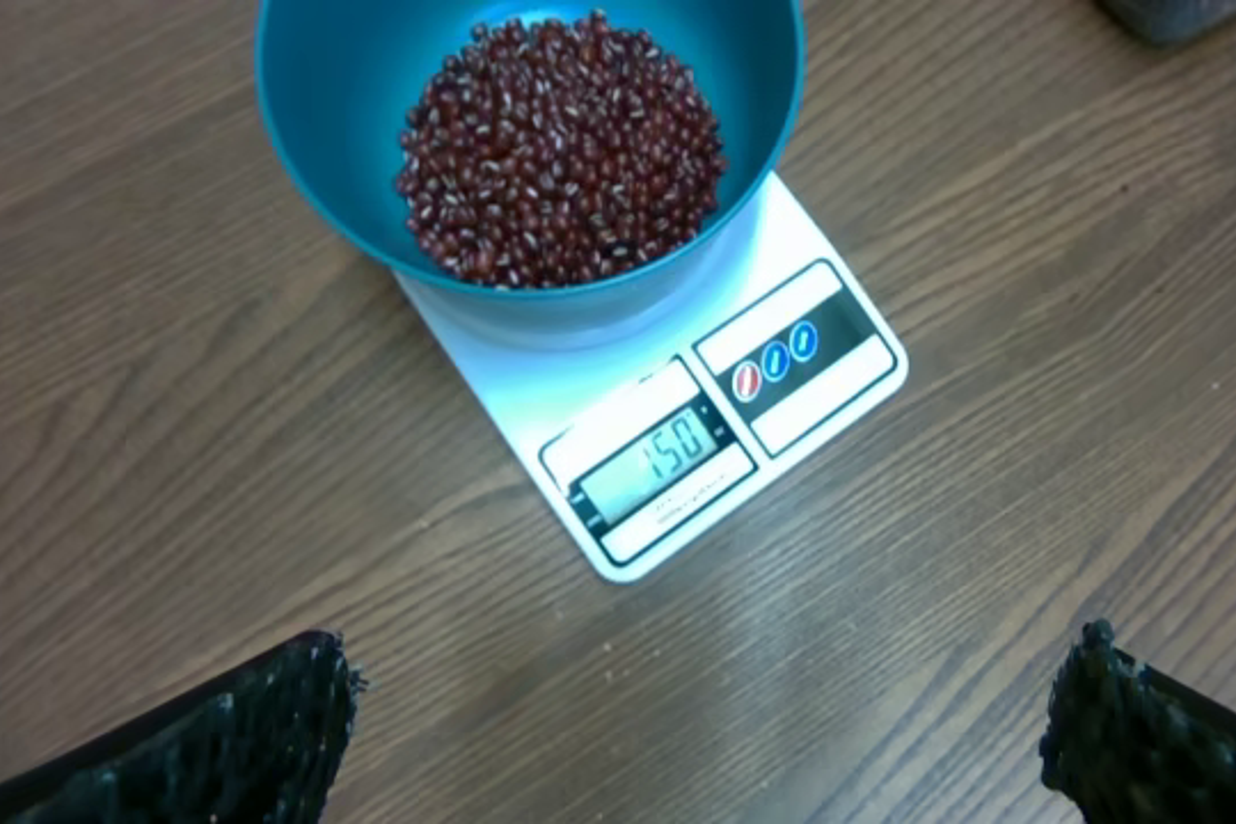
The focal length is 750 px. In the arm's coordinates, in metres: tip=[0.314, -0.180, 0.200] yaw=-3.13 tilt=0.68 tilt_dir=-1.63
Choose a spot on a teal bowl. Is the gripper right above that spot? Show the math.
Teal bowl: at (349, 53)
Going straight down, the gripper lands at: (681, 612)
Offset right in the picture ≈ -0.121 m
Offset up in the picture ≈ 0.191 m
Picture right, in the arm's axes = (cos(yaw), sin(yaw)) = (cos(-3.13), sin(-3.13)) = (-1.000, -0.012)
Picture up, in the arm's axes = (-sin(yaw), cos(yaw)) = (0.012, -1.000)
Move = offset right · picture right + offset up · picture up = -0.121 · (-1.000, -0.012) + 0.191 · (0.012, -1.000) = (0.123, -0.190) m
Target = tip + move = (0.314, -0.180) + (0.123, -0.190) = (0.437, -0.370) m
Distance to move = √(0.123² + (-0.190)²) = 0.226 m
Lined up (within 0.02 m)? 0.226 ≥ 0.02, so no
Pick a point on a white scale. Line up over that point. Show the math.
White scale: at (658, 415)
Going straight down, the gripper lands at: (681, 612)
Offset right in the picture ≈ -0.010 m
Offset up in the picture ≈ 0.076 m
Picture right, in the arm's axes = (cos(yaw), sin(yaw)) = (cos(-3.13), sin(-3.13)) = (-1.000, -0.012)
Picture up, in the arm's axes = (-sin(yaw), cos(yaw)) = (0.012, -1.000)
Move = offset right · picture right + offset up · picture up = -0.010 · (-1.000, -0.012) + 0.076 · (0.012, -1.000) = (0.011, -0.076) m
Target = tip + move = (0.314, -0.180) + (0.011, -0.076) = (0.325, -0.256) m
Distance to move = √(0.011² + (-0.076)²) = 0.077 m
Lined up before the move (within 0.02 m)? 0.077 ≥ 0.02, so no
